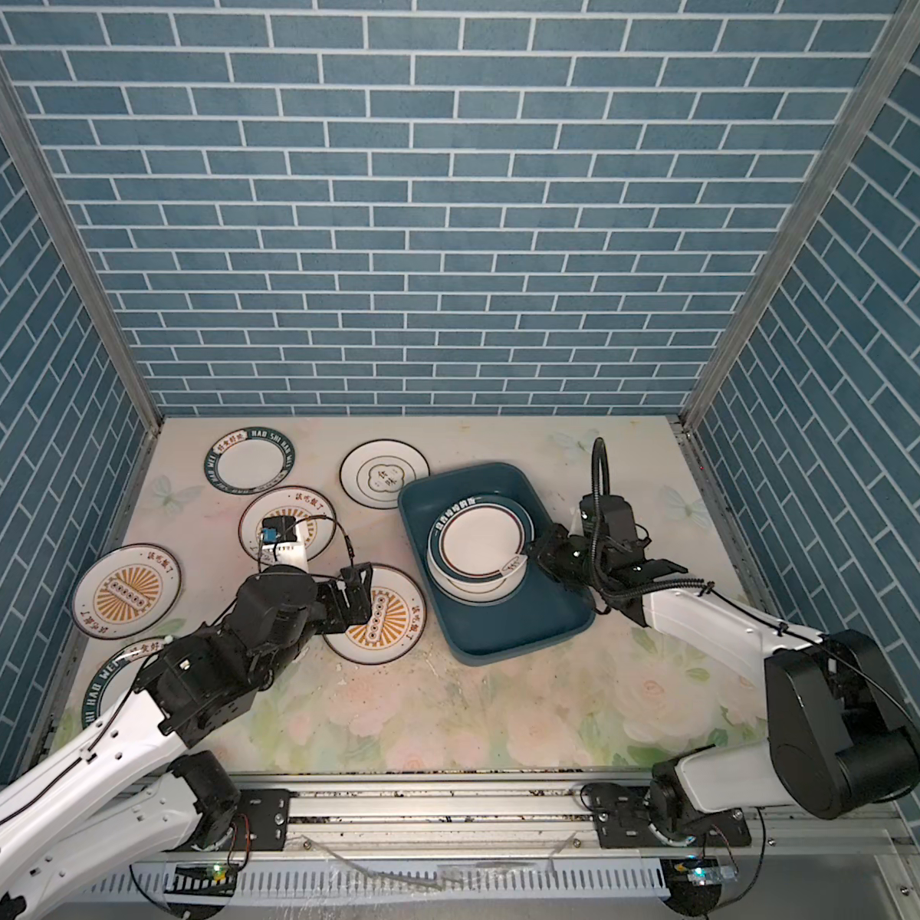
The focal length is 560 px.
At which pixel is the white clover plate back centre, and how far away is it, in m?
(372, 473), 1.142 m
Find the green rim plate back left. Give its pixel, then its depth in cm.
(246, 460), 116.7 cm
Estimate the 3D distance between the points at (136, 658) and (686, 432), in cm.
119.1
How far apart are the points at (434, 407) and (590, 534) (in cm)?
60.7
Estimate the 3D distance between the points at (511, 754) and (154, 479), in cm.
83.5
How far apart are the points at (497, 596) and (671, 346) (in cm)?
64.2
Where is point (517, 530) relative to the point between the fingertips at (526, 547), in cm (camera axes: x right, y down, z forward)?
-0.7, -2.3, 4.1
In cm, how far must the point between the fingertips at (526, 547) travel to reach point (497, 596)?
9.9
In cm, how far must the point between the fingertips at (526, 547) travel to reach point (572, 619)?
14.3
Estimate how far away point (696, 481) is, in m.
1.159
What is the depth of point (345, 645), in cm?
90.8
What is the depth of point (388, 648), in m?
0.907
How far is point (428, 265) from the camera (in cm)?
100.4
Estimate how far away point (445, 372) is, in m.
1.203
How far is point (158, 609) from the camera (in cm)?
94.9
